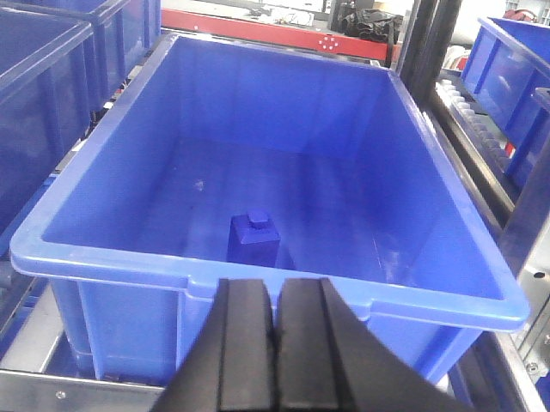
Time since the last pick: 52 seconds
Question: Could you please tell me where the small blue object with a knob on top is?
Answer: Inside the central blue bin

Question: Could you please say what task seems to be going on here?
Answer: The gripper seems to be reaching into a bin to pick up a small object.

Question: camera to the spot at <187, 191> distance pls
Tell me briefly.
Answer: The camera depth at the spot at <187, 191> is 607 mm.

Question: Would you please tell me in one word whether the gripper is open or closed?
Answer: Closed

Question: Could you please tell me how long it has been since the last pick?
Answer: It has been 52 seconds since the last pick.

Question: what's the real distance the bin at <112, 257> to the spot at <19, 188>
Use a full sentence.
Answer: In the real scene, the bin at <112, 257> and the spot at <19, 188> are separated by 322 mm, point to point.

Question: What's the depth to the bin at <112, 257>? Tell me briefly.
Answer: The bin at <112, 257> sits 280 mm from the camera.

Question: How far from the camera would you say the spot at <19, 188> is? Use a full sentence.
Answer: The distance between the lens and the spot at <19, 188> is 523 mm.

